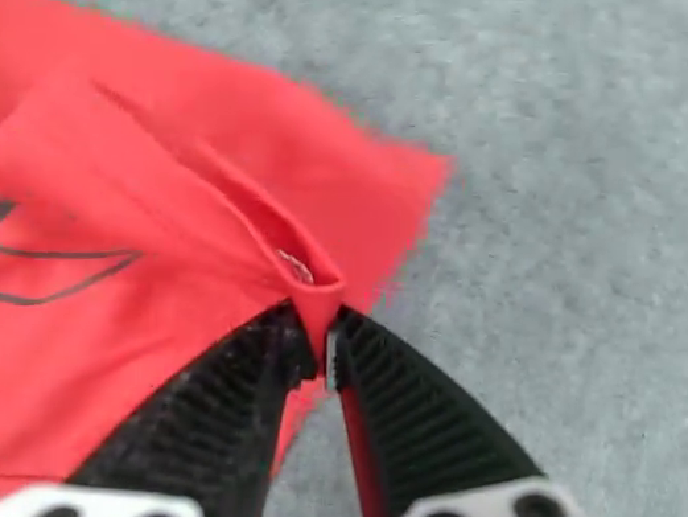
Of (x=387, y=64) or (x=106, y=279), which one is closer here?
(x=106, y=279)

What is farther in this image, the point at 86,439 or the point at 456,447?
the point at 86,439

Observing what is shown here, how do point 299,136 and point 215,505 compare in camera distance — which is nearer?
point 215,505

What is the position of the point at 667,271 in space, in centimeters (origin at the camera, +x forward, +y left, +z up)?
(31.3, -17.0, -0.7)

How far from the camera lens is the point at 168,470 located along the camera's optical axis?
85 mm

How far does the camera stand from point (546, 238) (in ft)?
0.96

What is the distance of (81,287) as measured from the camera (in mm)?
226

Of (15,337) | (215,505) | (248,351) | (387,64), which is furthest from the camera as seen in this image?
(387,64)

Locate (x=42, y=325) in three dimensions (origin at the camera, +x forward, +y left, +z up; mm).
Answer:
(224, 110, -24)

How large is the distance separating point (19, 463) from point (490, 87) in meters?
0.25

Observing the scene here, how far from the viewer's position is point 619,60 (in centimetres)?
29.2

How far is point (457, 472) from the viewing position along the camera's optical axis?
0.09 meters

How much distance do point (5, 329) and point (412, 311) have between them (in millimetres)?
163

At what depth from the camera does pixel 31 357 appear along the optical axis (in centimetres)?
22.3

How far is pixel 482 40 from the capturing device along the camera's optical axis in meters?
0.27

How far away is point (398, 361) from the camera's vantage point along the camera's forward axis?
11.1 cm

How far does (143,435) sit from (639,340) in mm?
289

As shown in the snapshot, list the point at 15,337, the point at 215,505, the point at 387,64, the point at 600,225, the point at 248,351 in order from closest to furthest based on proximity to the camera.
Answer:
the point at 215,505 < the point at 248,351 < the point at 15,337 < the point at 387,64 < the point at 600,225

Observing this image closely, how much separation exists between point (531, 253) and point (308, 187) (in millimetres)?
119

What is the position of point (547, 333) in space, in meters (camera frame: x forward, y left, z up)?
(0.298, -0.101, -0.037)

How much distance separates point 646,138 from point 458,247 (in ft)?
0.38

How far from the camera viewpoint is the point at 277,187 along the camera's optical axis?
0.24 meters

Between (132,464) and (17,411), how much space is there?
16.4cm
